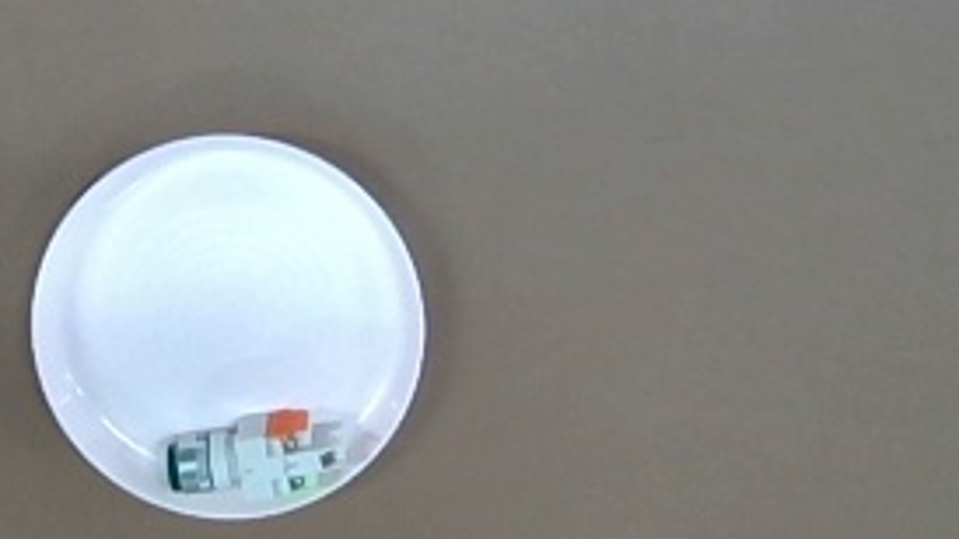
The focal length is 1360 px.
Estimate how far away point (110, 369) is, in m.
0.64
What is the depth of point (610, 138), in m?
0.64
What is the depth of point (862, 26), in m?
0.63
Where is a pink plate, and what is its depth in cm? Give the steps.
Position in the image: (232, 306)
Edges: (33, 327), (425, 327)
Size in pixels = 425 - 33 = 392 px
Real size ≈ 18.3 cm
Depth = focal length * real size / size in pixels = 1360 * 18.3 / 392 = 63.5 cm
